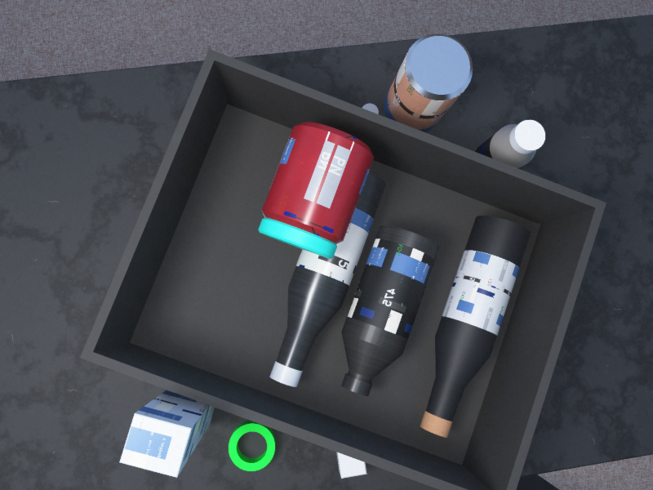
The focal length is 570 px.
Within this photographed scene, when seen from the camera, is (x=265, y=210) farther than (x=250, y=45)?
No

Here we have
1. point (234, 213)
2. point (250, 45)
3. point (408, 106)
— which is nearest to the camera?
point (408, 106)

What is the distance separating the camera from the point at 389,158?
0.623 m

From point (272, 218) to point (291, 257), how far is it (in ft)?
0.390

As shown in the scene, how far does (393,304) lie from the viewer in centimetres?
56.7

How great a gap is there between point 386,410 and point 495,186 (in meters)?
0.266

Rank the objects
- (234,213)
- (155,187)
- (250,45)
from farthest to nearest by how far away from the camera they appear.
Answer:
1. (250,45)
2. (234,213)
3. (155,187)

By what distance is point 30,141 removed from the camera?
2.058 ft

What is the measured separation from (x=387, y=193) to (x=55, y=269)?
1.223 feet

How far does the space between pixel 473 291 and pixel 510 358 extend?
85mm

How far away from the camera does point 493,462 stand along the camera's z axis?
1.810 ft

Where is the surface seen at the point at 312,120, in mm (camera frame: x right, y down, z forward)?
(-15, -129, 593)

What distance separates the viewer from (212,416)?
0.612 m

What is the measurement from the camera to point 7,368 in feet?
1.975

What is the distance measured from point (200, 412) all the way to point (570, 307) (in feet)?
1.137

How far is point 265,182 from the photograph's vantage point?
0.638 metres

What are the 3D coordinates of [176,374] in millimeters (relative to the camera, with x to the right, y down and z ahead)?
(-140, 121, 534)

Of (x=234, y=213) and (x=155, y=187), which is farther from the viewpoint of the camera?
(x=234, y=213)

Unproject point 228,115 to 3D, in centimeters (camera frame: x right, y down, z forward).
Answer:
(-11.0, -14.6, 64.3)

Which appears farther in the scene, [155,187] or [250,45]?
[250,45]

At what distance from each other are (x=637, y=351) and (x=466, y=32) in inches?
46.25

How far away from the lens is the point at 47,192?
0.623 m

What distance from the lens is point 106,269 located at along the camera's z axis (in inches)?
24.38
